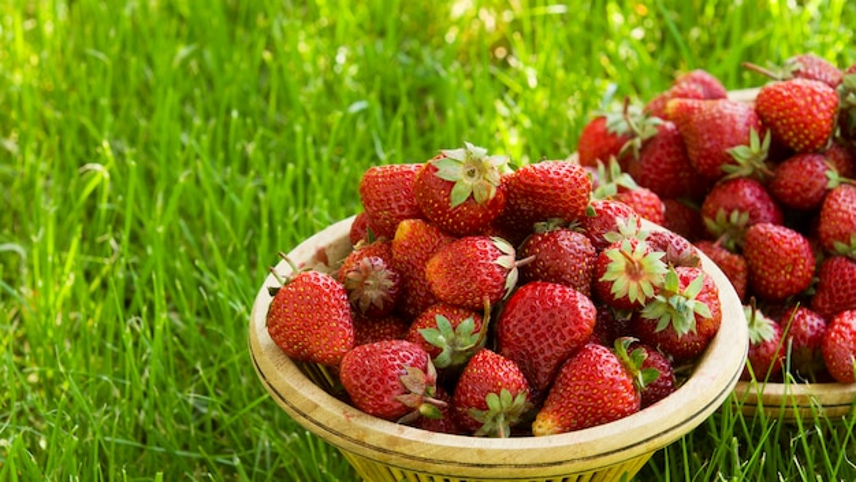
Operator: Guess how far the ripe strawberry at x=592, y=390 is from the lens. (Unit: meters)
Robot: About 0.655 m from the camera.
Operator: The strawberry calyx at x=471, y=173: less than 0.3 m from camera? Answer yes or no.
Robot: no
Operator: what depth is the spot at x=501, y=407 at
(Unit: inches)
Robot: I'd estimate 25.9 in.
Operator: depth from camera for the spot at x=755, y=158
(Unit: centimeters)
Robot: I'd say 81.6 cm.
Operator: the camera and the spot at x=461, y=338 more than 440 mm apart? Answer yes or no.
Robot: yes
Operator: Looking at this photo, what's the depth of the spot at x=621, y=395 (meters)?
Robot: Approximately 0.657 m.
